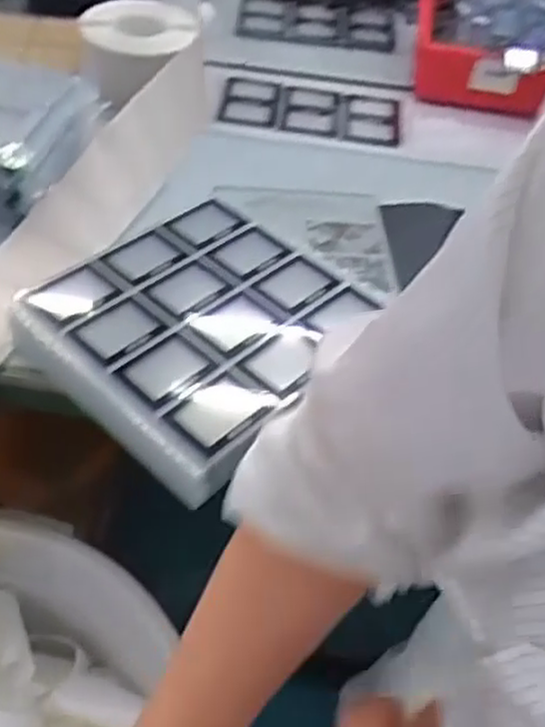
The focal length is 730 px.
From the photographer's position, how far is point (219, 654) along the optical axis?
1.218 ft

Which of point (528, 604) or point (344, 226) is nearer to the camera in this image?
point (528, 604)

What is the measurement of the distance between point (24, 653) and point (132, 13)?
90.5 cm

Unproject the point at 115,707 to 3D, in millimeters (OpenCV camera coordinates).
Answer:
(-185, 406, 822)

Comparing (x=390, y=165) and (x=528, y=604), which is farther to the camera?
(x=390, y=165)

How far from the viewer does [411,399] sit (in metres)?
0.310

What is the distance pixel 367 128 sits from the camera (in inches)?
44.41

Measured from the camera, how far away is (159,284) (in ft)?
2.480

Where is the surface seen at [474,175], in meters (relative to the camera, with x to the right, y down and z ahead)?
(0.264, -0.246, 1.035)

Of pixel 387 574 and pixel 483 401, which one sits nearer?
pixel 483 401

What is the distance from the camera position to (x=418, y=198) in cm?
101.0

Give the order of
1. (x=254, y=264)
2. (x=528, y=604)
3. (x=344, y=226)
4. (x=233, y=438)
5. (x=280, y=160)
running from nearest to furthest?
(x=528, y=604), (x=233, y=438), (x=254, y=264), (x=344, y=226), (x=280, y=160)

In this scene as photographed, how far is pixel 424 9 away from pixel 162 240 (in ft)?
2.089

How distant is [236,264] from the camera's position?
2.605 ft

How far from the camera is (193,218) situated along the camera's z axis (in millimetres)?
832

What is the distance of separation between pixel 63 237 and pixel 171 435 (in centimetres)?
38.3

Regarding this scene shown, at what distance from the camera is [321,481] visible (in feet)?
1.100

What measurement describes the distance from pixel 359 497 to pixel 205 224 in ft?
1.825

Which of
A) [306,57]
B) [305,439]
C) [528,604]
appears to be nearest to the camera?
[528,604]

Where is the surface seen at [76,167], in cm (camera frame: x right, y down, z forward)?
(-25.1, -24.7, 93.3)

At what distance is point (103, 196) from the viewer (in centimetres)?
95.3

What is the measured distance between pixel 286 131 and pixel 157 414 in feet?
2.001

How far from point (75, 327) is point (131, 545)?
2.543ft
